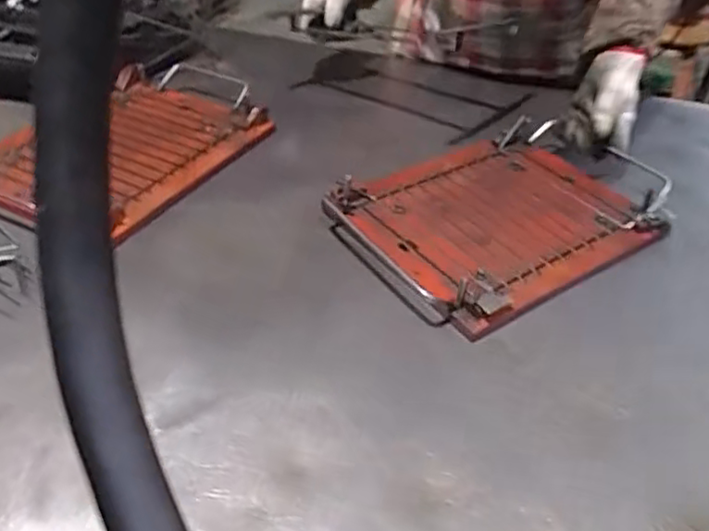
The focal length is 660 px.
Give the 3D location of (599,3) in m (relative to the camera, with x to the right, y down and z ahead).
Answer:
(0.294, -0.315, 0.790)

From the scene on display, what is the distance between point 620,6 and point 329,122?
0.393 metres

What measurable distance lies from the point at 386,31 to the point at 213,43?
0.904ft

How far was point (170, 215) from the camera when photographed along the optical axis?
28.56 inches

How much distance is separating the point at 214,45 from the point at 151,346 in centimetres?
61.1

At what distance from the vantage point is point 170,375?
0.539m

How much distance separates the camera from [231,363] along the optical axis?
0.562m

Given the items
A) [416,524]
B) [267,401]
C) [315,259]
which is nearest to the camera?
[416,524]

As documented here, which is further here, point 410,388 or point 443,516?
point 410,388

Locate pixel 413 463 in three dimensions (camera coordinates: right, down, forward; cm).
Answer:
(4.3, 14.6, 48.6)

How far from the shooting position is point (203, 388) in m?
0.533

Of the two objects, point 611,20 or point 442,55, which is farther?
point 442,55

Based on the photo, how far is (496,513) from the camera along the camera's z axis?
0.459 meters

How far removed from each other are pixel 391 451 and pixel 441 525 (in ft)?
0.216

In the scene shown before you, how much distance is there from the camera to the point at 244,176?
756 millimetres

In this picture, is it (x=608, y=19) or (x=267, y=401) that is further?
(x=608, y=19)

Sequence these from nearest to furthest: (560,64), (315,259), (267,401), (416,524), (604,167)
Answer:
(416,524), (267,401), (315,259), (604,167), (560,64)

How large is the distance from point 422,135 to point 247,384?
50.2cm

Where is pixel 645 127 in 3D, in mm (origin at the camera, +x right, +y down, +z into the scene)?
(397, -189, 898)

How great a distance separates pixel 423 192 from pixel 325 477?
1.177 feet

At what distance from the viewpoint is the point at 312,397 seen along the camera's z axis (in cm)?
53.1

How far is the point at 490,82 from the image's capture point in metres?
1.031

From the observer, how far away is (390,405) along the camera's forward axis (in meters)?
0.525
